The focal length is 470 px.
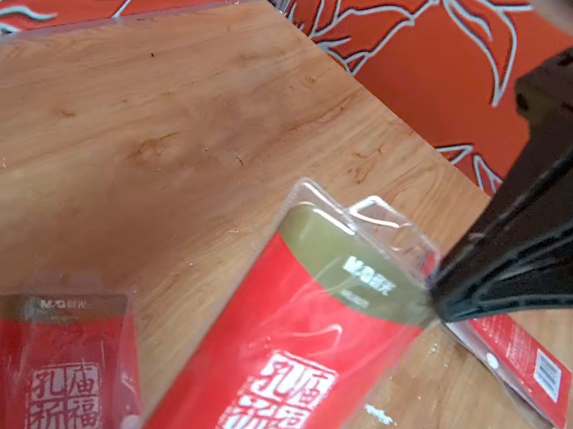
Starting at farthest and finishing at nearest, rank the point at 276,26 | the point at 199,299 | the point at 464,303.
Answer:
the point at 276,26
the point at 199,299
the point at 464,303

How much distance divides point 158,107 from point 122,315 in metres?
0.198

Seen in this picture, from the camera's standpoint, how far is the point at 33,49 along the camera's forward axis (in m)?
0.385

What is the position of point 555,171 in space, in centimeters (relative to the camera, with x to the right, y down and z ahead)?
(9.4, -1.5, 17.0)

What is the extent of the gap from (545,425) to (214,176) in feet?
1.083

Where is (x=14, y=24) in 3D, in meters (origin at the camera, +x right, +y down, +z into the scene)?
(-0.251, -0.165, 0.417)

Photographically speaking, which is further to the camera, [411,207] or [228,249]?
[411,207]

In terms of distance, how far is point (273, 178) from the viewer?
0.432 metres

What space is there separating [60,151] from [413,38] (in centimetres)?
48.9

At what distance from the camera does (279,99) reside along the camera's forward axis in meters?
0.499

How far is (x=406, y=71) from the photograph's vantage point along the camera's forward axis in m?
0.670

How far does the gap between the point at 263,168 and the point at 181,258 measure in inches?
5.00

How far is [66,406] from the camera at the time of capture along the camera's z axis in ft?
0.798

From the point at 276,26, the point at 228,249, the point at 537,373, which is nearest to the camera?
the point at 228,249

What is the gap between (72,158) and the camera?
0.349m

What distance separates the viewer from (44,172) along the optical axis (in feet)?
1.086

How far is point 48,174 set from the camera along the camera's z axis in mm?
332

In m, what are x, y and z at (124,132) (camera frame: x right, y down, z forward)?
(-0.135, -0.064, 0.385)

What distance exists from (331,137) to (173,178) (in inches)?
7.16

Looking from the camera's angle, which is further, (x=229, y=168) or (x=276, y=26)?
(x=276, y=26)

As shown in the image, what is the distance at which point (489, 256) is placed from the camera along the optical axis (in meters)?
0.165

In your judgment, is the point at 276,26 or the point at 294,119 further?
the point at 276,26

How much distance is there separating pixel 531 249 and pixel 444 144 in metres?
0.550
